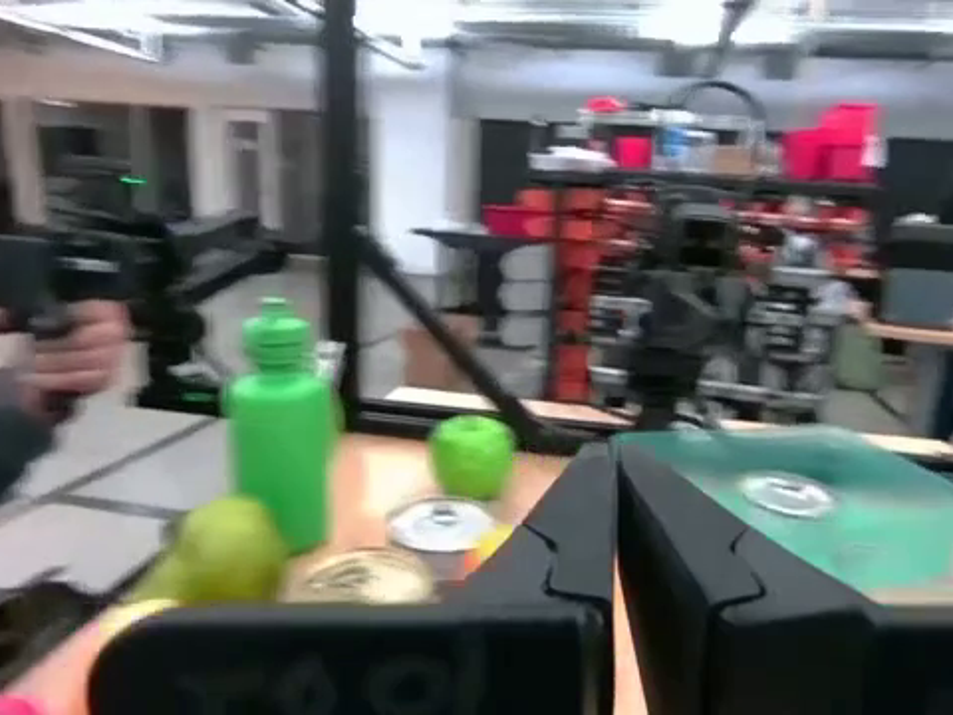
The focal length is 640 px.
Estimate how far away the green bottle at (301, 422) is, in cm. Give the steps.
Real span ≈ 8.0 cm
Edge pixels: (232, 432), (340, 417)
Span in pixels = √((340 - 232)² + (432 - 417)²) = 109 px
Distance = focal length × real span / span in pixels = 640 × 8.0 / 109 = 47.0 cm
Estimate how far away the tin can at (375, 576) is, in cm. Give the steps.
Real span ≈ 8.1 cm
Edge pixels: (302, 576), (431, 576)
Span in pixels = 431 - 302 = 129 px
Distance = focal length × real span / span in pixels = 640 × 8.1 / 129 = 40.2 cm
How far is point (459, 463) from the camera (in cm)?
57.9
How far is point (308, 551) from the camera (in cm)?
50.2
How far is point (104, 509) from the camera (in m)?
2.193
